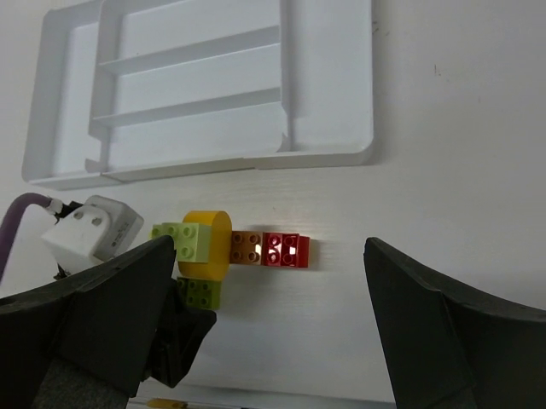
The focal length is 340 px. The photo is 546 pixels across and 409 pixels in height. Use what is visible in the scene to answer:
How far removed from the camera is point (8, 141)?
0.524 meters

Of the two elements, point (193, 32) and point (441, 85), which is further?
point (193, 32)

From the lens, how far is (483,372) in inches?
2.48

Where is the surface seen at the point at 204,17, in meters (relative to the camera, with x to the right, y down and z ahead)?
(-0.105, -0.255, 0.457)

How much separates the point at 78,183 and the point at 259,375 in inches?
13.17

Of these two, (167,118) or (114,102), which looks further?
(114,102)

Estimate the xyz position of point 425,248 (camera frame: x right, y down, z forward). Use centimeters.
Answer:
(14.4, 4.6, 33.2)

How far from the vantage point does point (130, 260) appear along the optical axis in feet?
0.366

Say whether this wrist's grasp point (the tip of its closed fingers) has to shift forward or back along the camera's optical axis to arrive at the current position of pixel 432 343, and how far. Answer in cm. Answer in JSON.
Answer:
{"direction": "back", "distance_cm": 6.7}

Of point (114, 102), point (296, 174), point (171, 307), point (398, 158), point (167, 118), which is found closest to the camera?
point (171, 307)

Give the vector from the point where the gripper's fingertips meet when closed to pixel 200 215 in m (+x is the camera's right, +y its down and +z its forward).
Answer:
(-0.066, -0.007, 0.150)

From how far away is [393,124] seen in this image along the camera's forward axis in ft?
1.190

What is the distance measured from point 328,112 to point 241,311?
0.803 feet

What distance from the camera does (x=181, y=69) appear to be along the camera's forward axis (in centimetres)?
45.2

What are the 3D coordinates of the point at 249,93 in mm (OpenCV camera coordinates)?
(-37, -128, 394)

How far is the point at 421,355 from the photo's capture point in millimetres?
90

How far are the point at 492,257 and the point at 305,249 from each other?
0.581ft

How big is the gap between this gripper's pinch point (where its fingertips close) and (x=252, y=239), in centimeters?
16.6

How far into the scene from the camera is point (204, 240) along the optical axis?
27.7 centimetres

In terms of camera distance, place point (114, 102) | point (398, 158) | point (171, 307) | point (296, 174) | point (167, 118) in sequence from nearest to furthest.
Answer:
point (171, 307), point (398, 158), point (296, 174), point (167, 118), point (114, 102)

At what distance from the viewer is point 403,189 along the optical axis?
348 millimetres

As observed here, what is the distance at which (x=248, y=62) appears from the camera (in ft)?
1.394

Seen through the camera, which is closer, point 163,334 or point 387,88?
point 163,334

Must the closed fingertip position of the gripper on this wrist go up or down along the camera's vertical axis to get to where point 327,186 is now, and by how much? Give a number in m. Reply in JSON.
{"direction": "up", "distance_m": 0.037}

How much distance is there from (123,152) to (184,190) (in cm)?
11.3

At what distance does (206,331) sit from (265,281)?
0.263 ft

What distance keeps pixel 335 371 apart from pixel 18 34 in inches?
28.15
